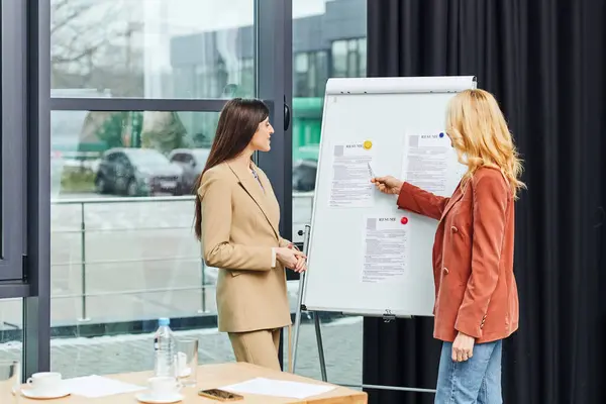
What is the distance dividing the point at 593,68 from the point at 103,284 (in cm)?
259

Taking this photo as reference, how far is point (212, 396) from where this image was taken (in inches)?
143

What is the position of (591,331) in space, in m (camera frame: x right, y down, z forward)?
(1.36, 0.61, 6.77)

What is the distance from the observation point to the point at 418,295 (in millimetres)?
5357

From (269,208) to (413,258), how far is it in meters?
0.60

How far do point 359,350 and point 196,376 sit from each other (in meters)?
2.66

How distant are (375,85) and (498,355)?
4.79 ft

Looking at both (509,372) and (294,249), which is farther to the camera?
(509,372)

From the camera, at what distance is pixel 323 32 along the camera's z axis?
6.51 meters

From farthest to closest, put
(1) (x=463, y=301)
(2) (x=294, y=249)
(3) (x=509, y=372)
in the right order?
(3) (x=509, y=372) > (2) (x=294, y=249) > (1) (x=463, y=301)

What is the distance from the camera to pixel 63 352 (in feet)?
18.9

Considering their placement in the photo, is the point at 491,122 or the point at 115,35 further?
the point at 115,35

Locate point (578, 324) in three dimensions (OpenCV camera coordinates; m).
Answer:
(1.29, 0.58, 6.71)

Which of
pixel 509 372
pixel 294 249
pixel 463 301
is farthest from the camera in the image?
pixel 509 372

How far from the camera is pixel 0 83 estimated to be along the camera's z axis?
17.5ft

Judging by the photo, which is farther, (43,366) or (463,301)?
(43,366)

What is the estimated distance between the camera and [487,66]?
6.38 m

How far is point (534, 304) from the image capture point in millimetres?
6542

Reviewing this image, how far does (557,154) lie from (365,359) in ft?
4.41

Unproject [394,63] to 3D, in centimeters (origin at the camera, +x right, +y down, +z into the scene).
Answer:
(39, -60, 618)

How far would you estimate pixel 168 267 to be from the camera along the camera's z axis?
600 centimetres

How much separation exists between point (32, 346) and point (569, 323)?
257 cm

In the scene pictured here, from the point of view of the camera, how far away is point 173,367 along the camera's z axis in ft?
12.6
